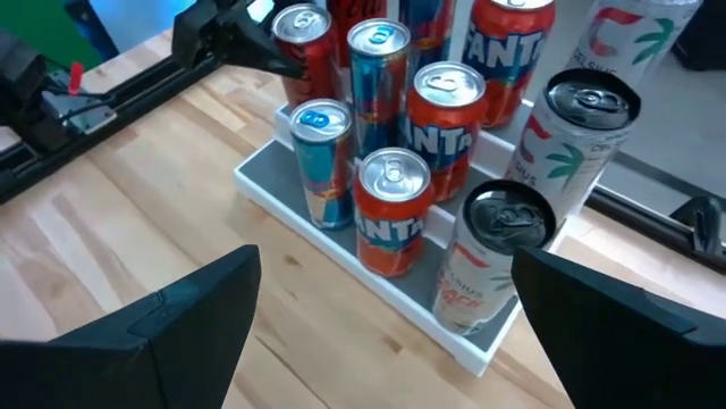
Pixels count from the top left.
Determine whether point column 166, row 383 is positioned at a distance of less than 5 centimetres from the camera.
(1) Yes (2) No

(2) No

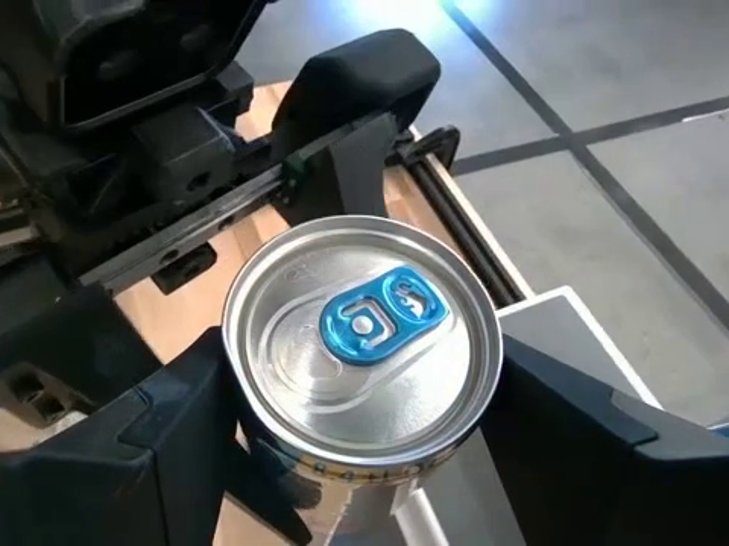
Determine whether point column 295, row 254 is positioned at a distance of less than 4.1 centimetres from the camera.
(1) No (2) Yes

(1) No

